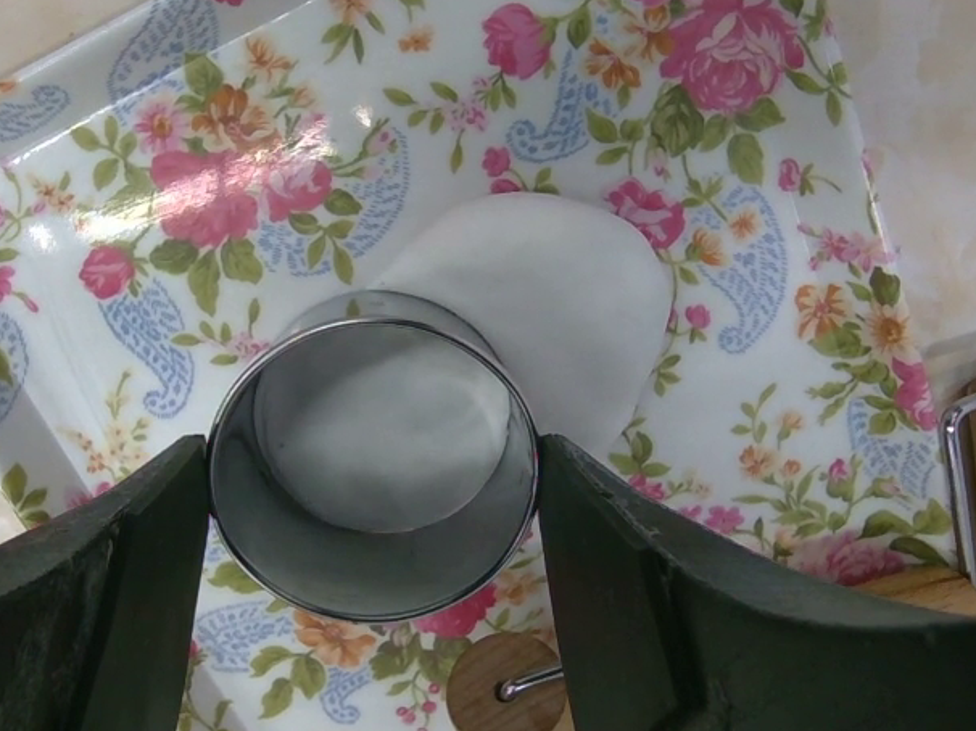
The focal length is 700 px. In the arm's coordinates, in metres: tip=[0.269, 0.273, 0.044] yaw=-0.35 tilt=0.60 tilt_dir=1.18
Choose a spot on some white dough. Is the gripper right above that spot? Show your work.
White dough: at (527, 261)
Going straight down, the gripper lands at: (378, 409)
Offset right in the picture: about 0.034 m
Offset up in the picture: about 0.038 m
Picture right, in the arm's axes = (cos(yaw), sin(yaw)) = (cos(-0.35), sin(-0.35)) = (0.939, -0.343)
Picture up, in the arm's axes = (-sin(yaw), cos(yaw)) = (0.343, 0.939)
Move = offset right * picture right + offset up * picture up = 0.034 * (0.939, -0.343) + 0.038 * (0.343, 0.939) = (0.045, 0.024) m
Goal = tip + move = (0.269, 0.273) + (0.045, 0.024) = (0.314, 0.297) m
Length of the move = sqrt(0.045^2 + 0.024^2) = 0.051 m
Lined up (within 0.02 m)? 0.051 >= 0.02, so no
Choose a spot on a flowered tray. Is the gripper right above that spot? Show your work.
Flowered tray: at (177, 184)
Going straight down, the gripper lands at: (378, 409)
Offset right in the picture: about -0.046 m
Offset up in the picture: about 0.054 m
Picture right, in the arm's axes = (cos(yaw), sin(yaw)) = (cos(-0.35), sin(-0.35)) = (0.939, -0.343)
Picture up, in the arm's axes = (-sin(yaw), cos(yaw)) = (0.343, 0.939)
Move = offset right * picture right + offset up * picture up = -0.046 * (0.939, -0.343) + 0.054 * (0.343, 0.939) = (-0.025, 0.066) m
Goal = tip + move = (0.269, 0.273) + (-0.025, 0.066) = (0.244, 0.339) m
Length of the move = sqrt((-0.025)^2 + 0.066^2) = 0.071 m
Lined up (within 0.02 m)? 0.071 >= 0.02, so no
